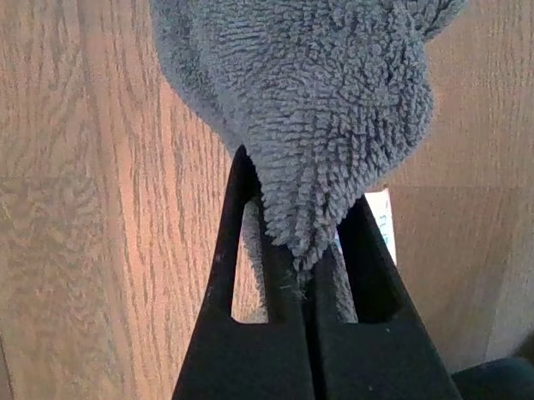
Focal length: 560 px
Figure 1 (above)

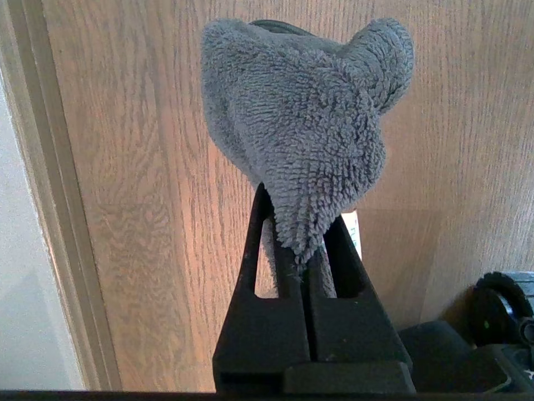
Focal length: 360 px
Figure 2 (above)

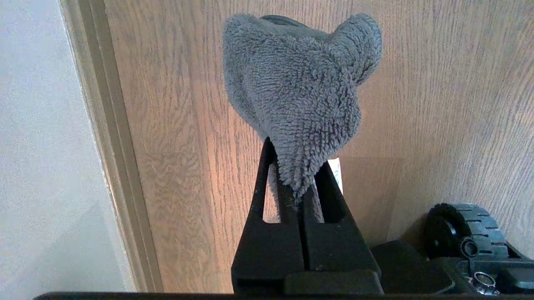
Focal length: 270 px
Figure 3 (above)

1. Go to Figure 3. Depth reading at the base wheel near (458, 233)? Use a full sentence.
Measured from the camera, the base wheel near (458, 233) is 44.3 cm away.
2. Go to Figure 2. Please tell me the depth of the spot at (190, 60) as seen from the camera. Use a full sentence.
The spot at (190, 60) appears at a camera distance of 42.2 cm.
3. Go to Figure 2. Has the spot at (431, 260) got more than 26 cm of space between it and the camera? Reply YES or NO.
YES
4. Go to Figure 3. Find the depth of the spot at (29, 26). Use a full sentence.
The spot at (29, 26) lies at roughly 31.3 cm from the camera.
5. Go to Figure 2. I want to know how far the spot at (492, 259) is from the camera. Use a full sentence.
The spot at (492, 259) has a depth from the camera of 52.6 cm.
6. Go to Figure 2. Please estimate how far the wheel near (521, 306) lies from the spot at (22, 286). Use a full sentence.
From the wheel near (521, 306) to the spot at (22, 286) it is 59.9 cm.
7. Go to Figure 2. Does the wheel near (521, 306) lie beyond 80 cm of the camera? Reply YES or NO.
NO
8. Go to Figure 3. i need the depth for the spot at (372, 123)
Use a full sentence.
Relative to the camera, the spot at (372, 123) sits at a depth of 47.0 cm.
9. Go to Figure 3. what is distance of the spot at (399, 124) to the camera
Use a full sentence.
By my estimate, the spot at (399, 124) is 47.0 cm from the camera.
